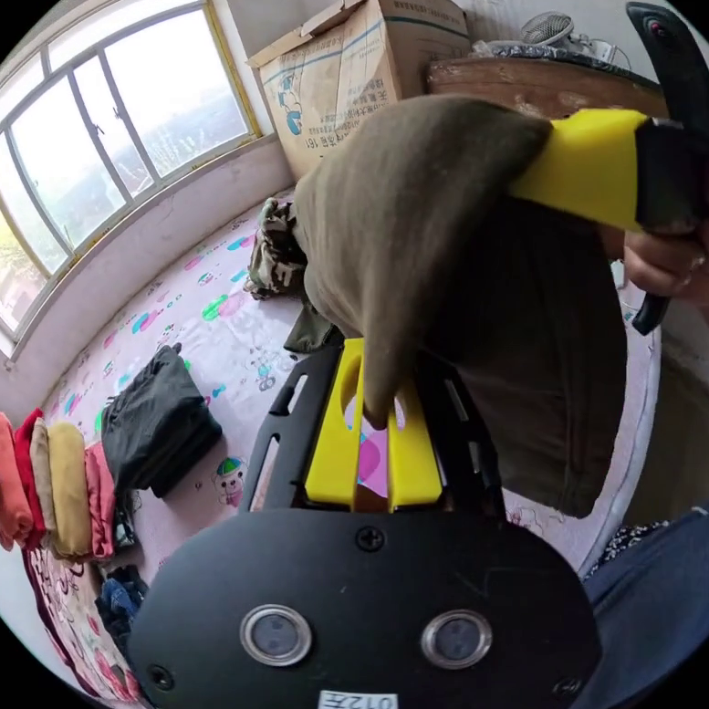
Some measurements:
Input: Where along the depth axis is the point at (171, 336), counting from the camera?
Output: 1.00 metres
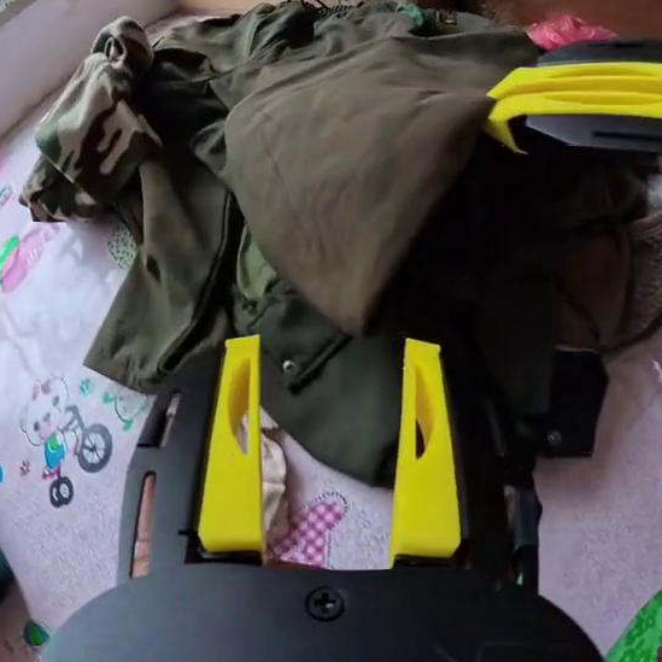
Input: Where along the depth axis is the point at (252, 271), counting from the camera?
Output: 0.27 metres
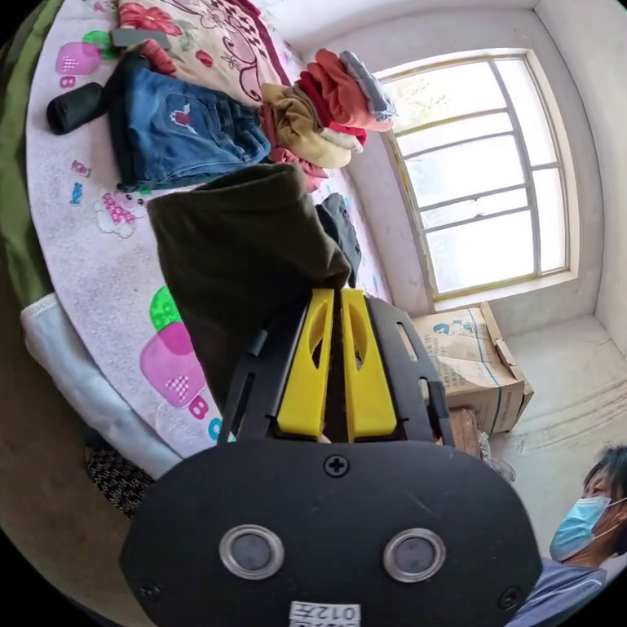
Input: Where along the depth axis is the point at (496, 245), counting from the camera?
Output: 2.14 metres
